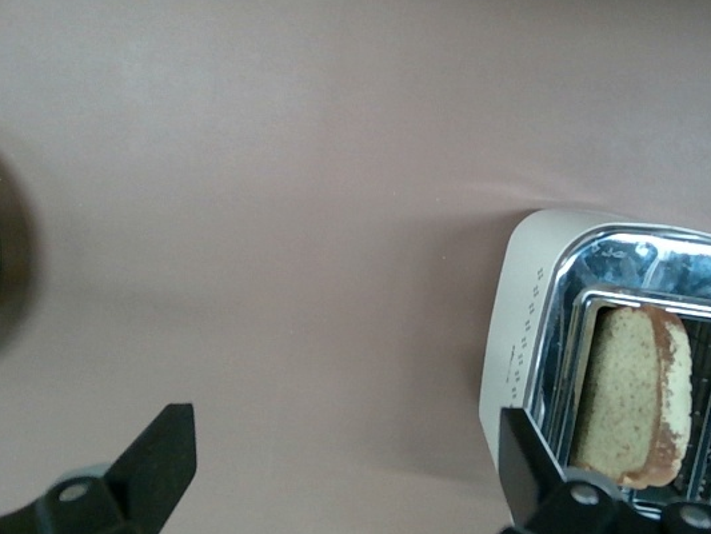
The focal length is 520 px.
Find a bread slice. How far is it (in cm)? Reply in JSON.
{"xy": [632, 422], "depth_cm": 31.7}
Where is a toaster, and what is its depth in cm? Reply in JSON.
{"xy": [576, 264], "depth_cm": 34.2}
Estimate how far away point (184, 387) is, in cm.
54.6
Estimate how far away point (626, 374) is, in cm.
33.4
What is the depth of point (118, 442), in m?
0.555
